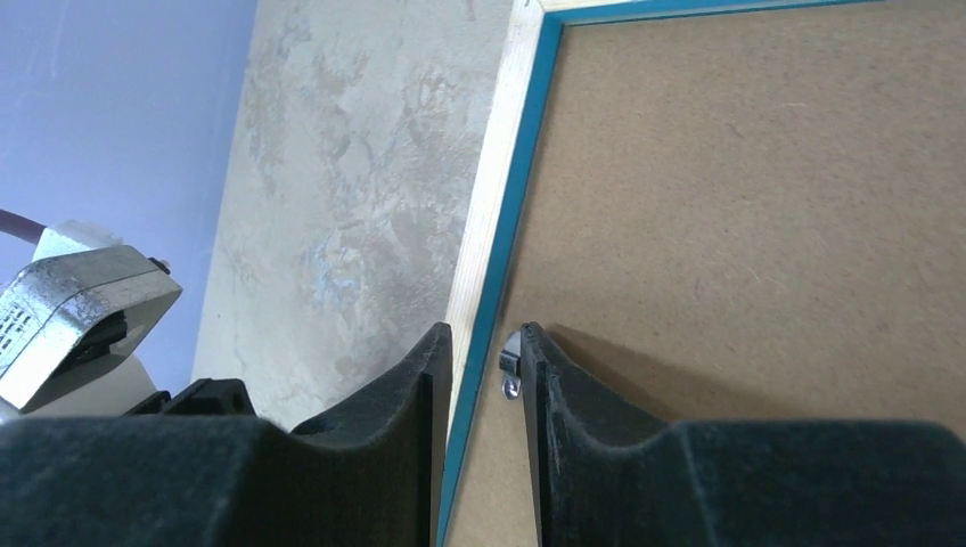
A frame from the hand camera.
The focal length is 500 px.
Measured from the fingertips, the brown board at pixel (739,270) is 7.1 centimeters away.
